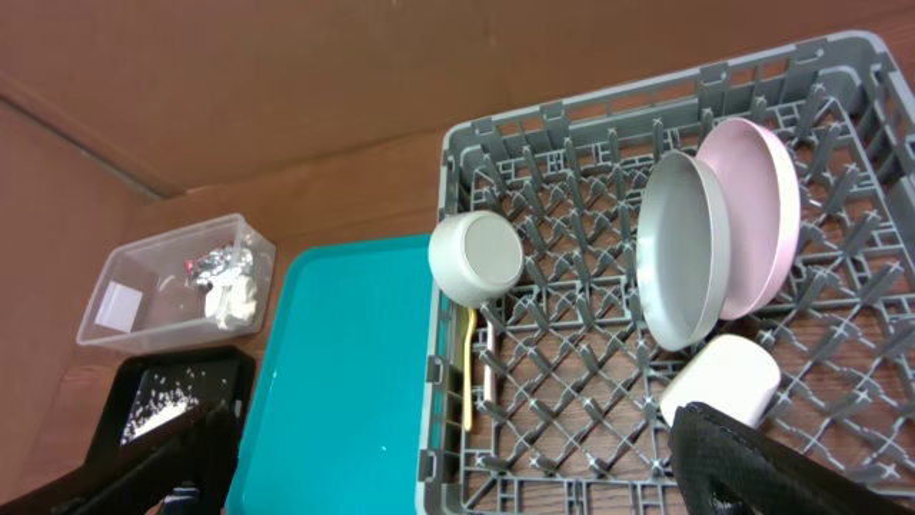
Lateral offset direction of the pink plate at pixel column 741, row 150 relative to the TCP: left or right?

right

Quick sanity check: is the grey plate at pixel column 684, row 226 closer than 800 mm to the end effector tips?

yes

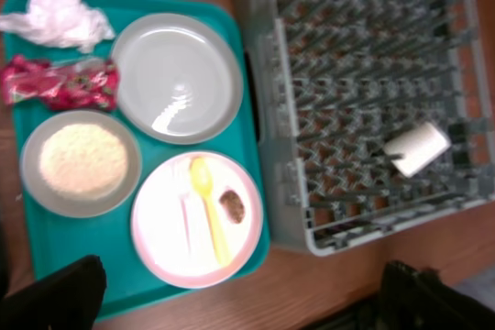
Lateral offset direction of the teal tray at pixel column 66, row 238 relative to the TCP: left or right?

left

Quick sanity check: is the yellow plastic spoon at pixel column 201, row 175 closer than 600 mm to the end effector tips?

yes

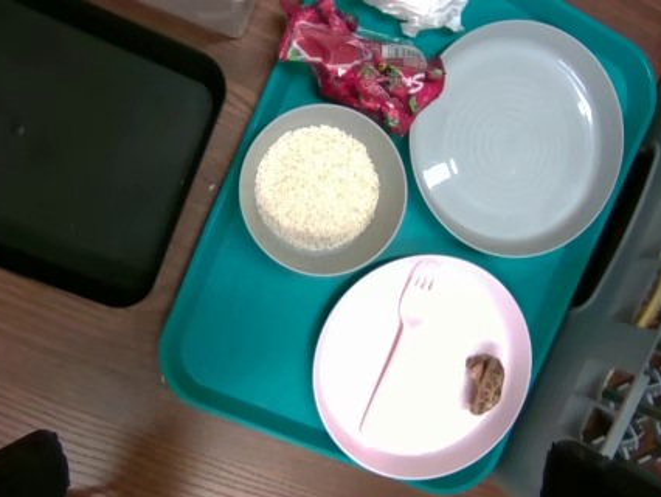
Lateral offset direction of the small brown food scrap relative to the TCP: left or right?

right

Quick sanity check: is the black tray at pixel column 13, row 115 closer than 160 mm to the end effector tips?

no

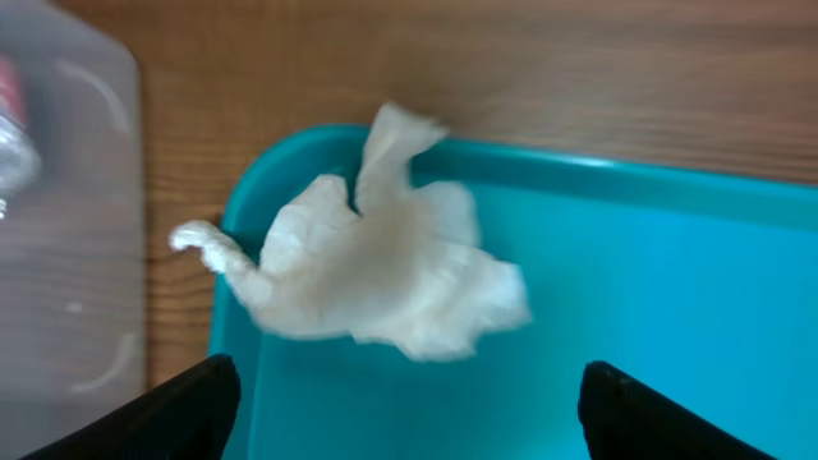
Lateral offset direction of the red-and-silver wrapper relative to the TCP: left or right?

left

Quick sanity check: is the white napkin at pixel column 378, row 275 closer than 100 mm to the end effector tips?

yes

